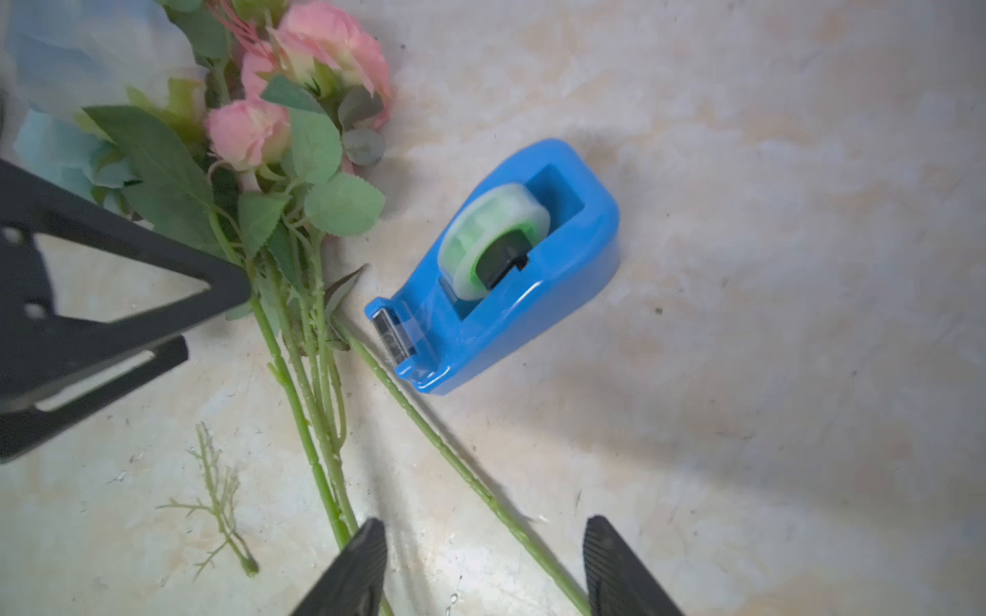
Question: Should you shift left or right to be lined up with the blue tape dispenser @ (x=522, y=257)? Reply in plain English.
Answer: To grasp the blue tape dispenser @ (x=522, y=257), the jaws have to slide right.

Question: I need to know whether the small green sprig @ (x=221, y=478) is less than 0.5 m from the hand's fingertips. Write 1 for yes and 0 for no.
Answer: 1

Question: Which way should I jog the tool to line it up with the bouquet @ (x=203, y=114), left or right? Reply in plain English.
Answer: Relative to my fingers, the bouquet @ (x=203, y=114) is on my left.

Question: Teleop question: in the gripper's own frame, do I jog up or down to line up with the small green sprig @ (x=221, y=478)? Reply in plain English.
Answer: In the tool frame, pointing straight at the small green sprig @ (x=221, y=478) requires the gripper to move down.

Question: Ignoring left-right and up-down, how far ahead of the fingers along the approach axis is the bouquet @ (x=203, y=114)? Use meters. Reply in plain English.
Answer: The bouquet @ (x=203, y=114) lies ahead of the gripper tips, along the gripper axis, by 0.134 m.

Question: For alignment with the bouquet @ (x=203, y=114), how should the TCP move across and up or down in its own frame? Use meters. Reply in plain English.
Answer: The alignment correction needed for the bouquet @ (x=203, y=114) in the gripper frame is 0.144 m to the left and 0.096 m up.

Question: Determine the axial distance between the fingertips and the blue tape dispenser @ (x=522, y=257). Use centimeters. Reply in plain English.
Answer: The blue tape dispenser @ (x=522, y=257) lies ahead of the gripper tips, along the gripper axis, by 6.4 cm.

